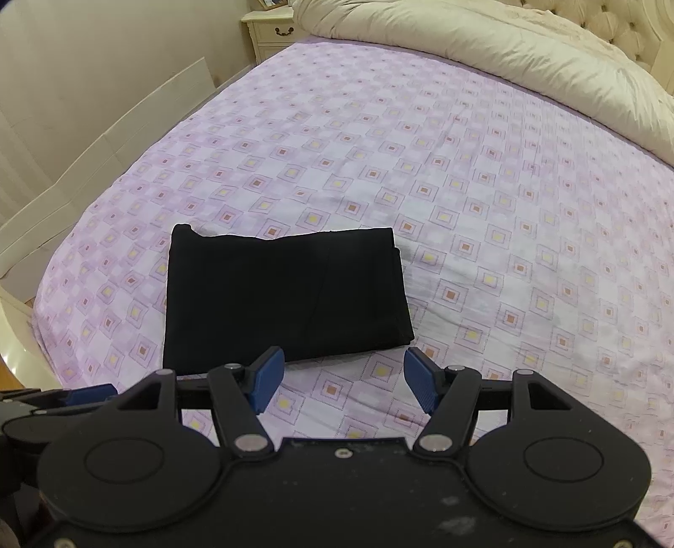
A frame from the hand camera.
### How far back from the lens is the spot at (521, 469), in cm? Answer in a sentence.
The spot at (521, 469) appears at a camera distance of 4.5 cm.

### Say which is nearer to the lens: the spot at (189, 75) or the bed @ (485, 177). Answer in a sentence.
Between the bed @ (485, 177) and the spot at (189, 75), the nearer to the camera turns out to be the bed @ (485, 177).

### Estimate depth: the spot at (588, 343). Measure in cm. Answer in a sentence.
Judging by eye, the spot at (588, 343) is 34.4 cm from the camera.

